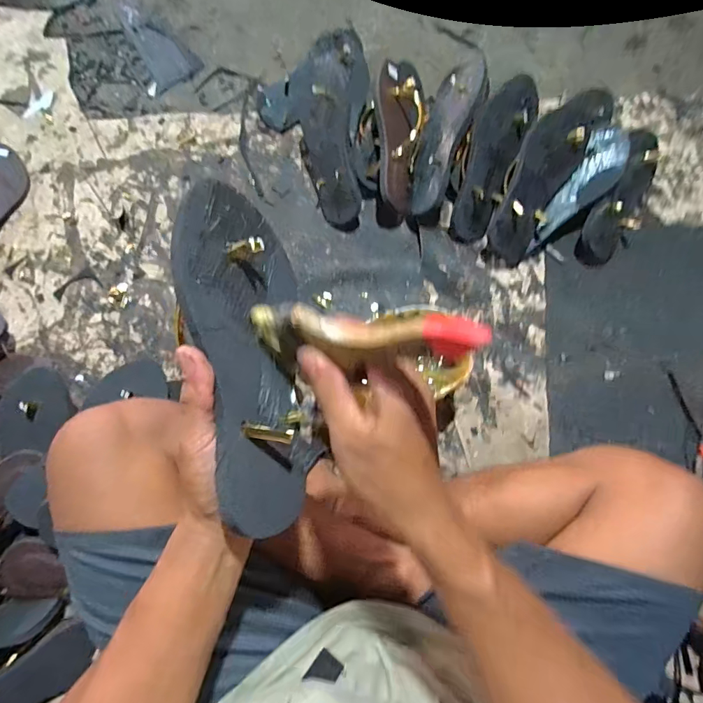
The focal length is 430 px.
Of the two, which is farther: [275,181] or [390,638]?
[275,181]

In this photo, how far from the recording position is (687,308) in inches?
25.30

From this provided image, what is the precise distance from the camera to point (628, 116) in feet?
2.491

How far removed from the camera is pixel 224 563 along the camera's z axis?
0.976 ft

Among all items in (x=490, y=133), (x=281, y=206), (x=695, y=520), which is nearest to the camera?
(x=695, y=520)

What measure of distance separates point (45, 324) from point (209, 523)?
54.9 centimetres

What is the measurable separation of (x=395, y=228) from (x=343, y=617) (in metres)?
0.553

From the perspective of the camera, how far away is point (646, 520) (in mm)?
398

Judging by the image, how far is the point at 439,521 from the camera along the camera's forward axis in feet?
0.889

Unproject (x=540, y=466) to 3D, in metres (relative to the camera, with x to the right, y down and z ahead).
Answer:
(0.208, 0.127, 0.471)

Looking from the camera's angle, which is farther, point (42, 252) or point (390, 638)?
point (42, 252)

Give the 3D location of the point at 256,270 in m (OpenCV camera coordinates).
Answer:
(-0.070, -0.060, 0.315)

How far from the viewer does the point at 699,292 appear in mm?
650

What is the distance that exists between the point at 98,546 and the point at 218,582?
129mm

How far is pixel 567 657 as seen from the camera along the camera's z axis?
0.254m

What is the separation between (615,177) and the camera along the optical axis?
631 mm

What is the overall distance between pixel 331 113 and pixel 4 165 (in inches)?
21.33

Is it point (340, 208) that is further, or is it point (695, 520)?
point (340, 208)

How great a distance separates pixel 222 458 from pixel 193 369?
0.059m

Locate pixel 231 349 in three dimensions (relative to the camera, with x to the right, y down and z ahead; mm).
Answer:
(-81, -1, 288)

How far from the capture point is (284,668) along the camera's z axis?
1.187ft

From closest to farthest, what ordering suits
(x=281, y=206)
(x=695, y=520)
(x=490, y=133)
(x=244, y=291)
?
(x=244, y=291) < (x=695, y=520) < (x=490, y=133) < (x=281, y=206)

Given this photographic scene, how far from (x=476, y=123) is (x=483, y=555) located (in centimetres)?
60.1
